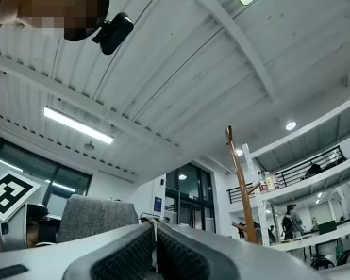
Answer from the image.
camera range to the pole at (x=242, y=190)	0.6m.
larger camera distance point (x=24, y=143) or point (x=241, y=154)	Point (x=241, y=154).
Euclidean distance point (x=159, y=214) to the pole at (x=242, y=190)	3.9m.
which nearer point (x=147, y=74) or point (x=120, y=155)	Point (x=147, y=74).
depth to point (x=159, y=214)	3.9m.
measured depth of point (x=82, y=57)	1.4m.
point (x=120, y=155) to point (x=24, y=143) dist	2.4m.
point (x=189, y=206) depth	5.3m.
